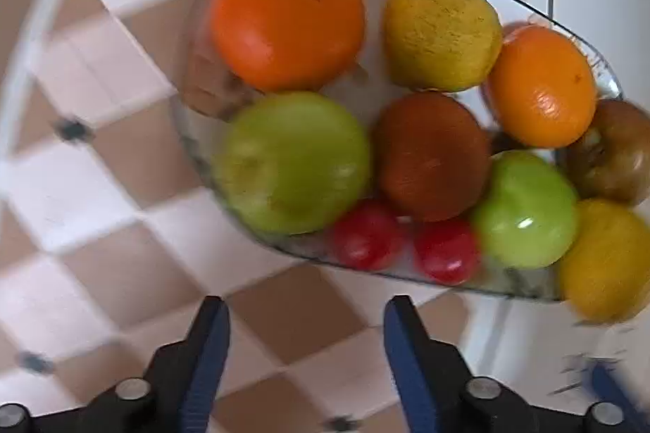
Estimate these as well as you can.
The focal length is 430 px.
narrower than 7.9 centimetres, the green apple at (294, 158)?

yes

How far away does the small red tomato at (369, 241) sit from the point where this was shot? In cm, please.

Its depth is about 17 centimetres.

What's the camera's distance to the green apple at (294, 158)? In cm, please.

It's roughly 14 centimetres from the lens.

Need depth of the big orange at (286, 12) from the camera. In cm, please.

It's roughly 14 centimetres from the lens.

